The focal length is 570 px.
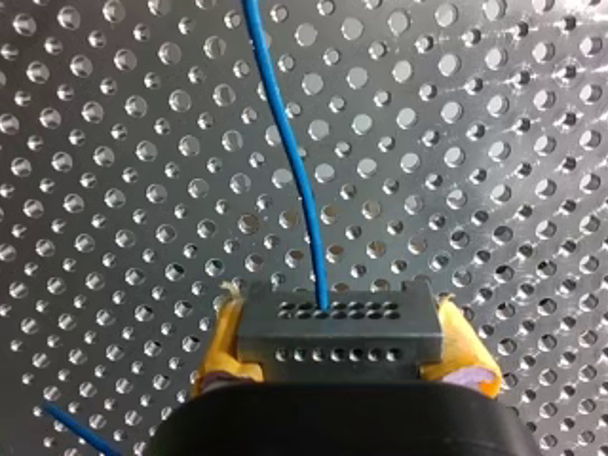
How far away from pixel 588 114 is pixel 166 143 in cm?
19.0

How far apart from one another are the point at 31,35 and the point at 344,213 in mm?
158

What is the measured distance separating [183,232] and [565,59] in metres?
0.190

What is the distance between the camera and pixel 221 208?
277mm

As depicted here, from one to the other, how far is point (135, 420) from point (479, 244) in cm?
20.6

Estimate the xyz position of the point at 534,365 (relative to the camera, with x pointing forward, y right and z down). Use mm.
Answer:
(289, 119, 71)

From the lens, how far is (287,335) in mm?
114

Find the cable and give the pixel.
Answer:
[297,162]

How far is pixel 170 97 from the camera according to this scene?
26.0 cm

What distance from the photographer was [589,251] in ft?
0.885

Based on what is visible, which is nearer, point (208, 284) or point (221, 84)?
point (221, 84)

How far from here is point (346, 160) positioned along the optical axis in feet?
0.866

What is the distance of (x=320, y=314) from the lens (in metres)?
0.121

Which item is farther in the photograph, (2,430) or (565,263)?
(2,430)

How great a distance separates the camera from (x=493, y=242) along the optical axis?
27.1cm

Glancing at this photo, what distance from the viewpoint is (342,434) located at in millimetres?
76

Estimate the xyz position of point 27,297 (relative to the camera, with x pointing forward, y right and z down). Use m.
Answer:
(0.295, -0.139, 0.035)

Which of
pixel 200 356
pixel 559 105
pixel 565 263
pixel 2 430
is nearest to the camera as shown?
pixel 559 105
